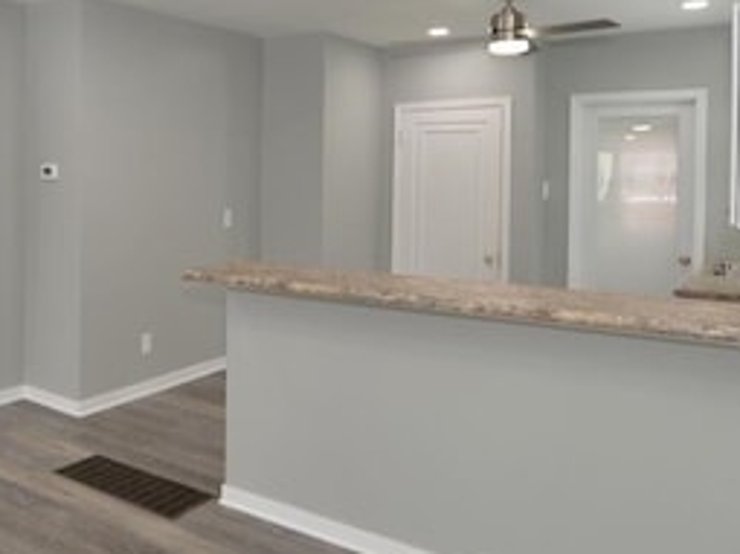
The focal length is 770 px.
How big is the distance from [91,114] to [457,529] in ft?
9.99

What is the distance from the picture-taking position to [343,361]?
3.36 m

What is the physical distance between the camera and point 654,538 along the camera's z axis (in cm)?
298

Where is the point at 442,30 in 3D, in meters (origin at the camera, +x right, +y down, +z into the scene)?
(0.50, -1.87, 5.99)

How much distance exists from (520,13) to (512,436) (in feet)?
9.98

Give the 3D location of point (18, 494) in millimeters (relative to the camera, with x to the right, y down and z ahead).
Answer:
(-1653, 1036, 3491)

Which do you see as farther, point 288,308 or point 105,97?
point 105,97

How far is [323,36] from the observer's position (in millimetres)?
5929

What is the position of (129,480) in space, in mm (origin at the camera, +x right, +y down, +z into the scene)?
(-1206, 1005, 3800)

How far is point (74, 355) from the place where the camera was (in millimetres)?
4639

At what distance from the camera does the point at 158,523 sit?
3.40 meters

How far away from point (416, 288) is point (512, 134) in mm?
3612

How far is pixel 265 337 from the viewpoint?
3.50 metres

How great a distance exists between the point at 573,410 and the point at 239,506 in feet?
4.97

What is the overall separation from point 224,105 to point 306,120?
0.67 metres

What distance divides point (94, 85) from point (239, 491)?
256 centimetres

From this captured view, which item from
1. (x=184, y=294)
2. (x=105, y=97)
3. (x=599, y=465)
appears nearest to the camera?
(x=599, y=465)

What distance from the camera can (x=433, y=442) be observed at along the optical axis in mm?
3242

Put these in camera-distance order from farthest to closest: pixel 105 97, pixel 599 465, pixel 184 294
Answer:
pixel 184 294
pixel 105 97
pixel 599 465

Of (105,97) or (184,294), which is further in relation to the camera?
(184,294)

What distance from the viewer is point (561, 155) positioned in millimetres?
6645

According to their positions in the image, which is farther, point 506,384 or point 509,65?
point 509,65

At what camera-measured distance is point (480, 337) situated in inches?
123
